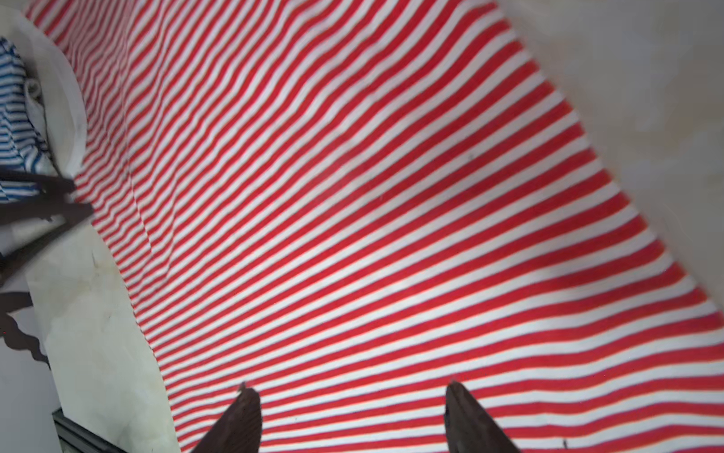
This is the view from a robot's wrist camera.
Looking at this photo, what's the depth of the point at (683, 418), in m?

0.116 meters.

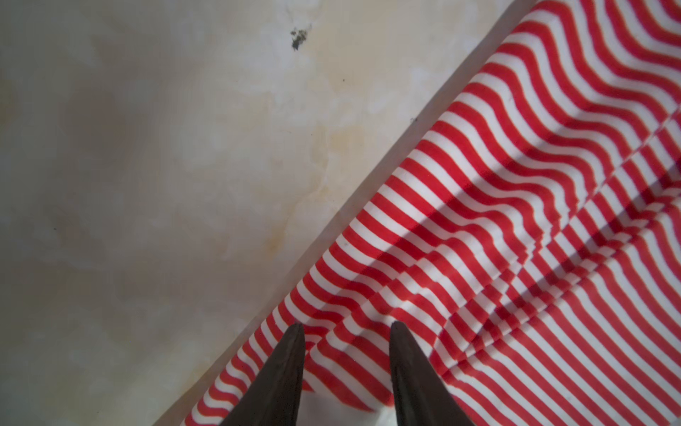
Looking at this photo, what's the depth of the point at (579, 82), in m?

0.093 meters.

